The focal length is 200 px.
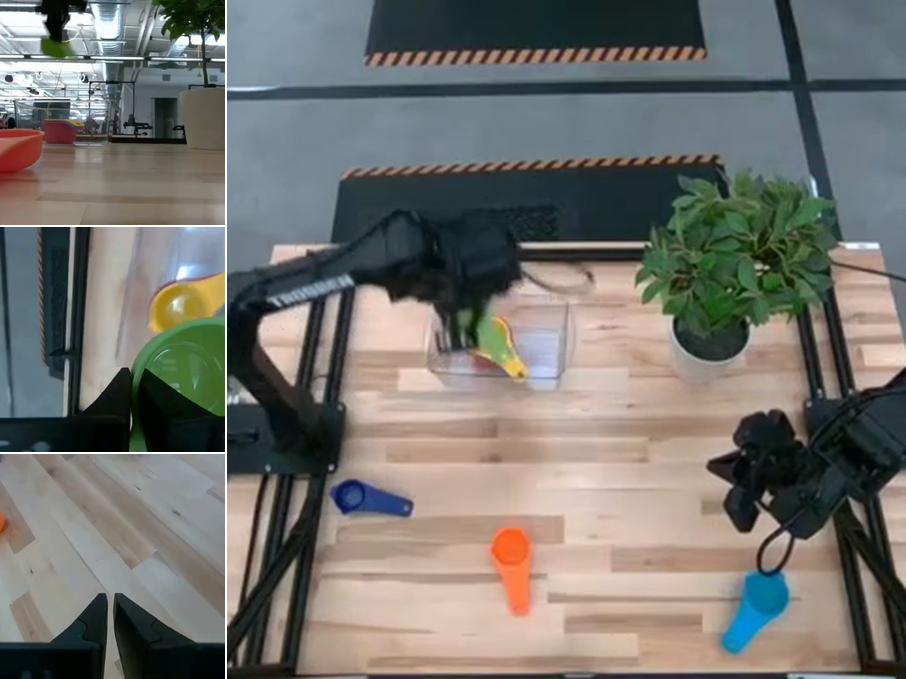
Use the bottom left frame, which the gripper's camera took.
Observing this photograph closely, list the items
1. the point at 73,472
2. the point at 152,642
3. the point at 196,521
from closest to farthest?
the point at 152,642, the point at 196,521, the point at 73,472

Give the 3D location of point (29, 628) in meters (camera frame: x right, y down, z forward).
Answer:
(-0.116, 0.087, 0.275)

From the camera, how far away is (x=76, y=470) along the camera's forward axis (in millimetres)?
381

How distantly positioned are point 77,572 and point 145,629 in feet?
0.77

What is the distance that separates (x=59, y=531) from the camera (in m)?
0.33

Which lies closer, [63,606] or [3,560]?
[63,606]

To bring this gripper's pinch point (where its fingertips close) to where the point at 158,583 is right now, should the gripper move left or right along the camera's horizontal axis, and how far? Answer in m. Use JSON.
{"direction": "right", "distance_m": 0.058}

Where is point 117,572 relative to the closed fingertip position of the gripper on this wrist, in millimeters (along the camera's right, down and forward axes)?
(6, -10, 174)

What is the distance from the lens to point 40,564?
0.31 metres

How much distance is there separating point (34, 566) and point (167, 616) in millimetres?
209

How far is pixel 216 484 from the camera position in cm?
30.8

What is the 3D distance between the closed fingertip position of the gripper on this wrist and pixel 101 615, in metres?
0.03

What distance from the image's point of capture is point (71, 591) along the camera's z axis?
0.28 m

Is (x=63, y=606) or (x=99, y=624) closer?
(x=99, y=624)

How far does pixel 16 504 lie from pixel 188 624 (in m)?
0.36

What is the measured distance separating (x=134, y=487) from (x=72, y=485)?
0.12 metres

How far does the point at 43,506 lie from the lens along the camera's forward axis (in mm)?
363

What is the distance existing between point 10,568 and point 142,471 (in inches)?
10.73

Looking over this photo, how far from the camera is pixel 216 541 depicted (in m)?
0.27

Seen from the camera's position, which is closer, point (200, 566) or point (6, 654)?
point (6, 654)

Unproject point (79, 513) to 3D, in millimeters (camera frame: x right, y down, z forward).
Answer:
(-57, -90, 338)

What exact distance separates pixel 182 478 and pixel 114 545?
15.0 cm

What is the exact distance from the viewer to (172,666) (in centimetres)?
4.6

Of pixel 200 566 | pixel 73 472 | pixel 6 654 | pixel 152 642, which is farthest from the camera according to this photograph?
pixel 73 472

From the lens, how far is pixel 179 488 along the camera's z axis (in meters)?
0.32

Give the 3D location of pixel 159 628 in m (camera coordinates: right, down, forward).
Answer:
(0.016, 0.021, 0.070)

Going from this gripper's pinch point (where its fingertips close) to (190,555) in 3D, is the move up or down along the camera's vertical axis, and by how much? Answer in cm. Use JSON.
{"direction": "up", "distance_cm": 3.3}
